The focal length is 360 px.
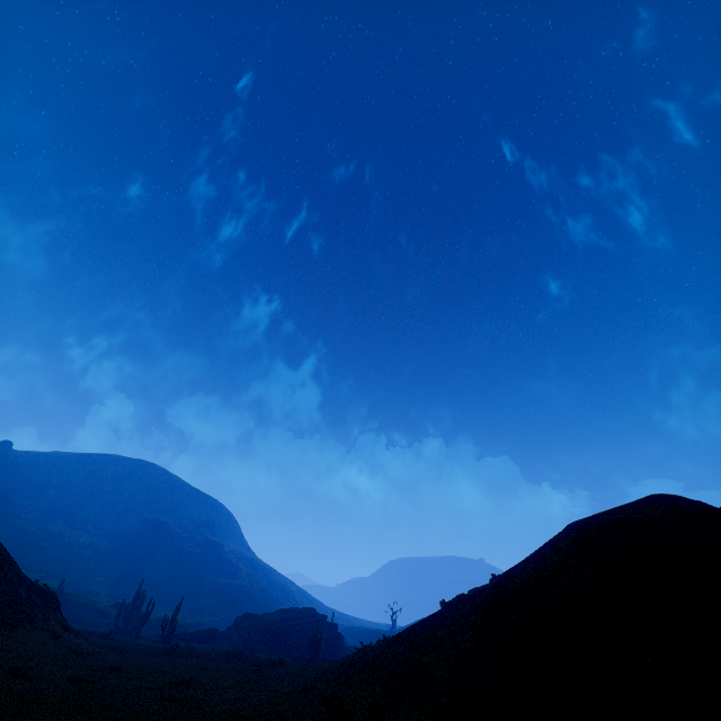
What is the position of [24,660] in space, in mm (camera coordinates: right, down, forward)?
(-10217, 9122, 10953)

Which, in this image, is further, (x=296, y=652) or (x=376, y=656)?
(x=296, y=652)

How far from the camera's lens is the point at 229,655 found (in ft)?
85.1

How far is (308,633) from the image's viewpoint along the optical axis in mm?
43656

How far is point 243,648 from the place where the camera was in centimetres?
4003

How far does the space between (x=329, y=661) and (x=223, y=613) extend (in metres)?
66.4

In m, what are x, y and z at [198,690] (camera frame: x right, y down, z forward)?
(-5.21, 10.61, 11.61)

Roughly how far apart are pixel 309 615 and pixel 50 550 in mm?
60437

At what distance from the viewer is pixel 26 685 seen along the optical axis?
8539 millimetres

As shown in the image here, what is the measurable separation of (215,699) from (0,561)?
15311mm

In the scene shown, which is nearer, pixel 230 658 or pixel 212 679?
pixel 212 679

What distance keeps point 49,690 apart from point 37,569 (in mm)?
81686

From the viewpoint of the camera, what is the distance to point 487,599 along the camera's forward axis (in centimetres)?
417

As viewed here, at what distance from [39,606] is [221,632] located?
118 feet

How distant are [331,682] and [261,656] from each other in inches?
1047

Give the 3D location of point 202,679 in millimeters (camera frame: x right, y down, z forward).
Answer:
(-5975, 12057, 13609)

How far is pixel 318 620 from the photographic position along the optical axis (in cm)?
4581

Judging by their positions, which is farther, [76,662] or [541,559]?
[76,662]

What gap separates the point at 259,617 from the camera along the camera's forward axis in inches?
1885

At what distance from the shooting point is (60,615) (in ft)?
69.7

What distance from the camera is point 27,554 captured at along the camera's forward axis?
6769cm

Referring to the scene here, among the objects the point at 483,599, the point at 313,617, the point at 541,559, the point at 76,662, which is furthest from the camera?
the point at 313,617

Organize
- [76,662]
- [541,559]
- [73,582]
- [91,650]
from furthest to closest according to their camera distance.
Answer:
[73,582] → [91,650] → [76,662] → [541,559]
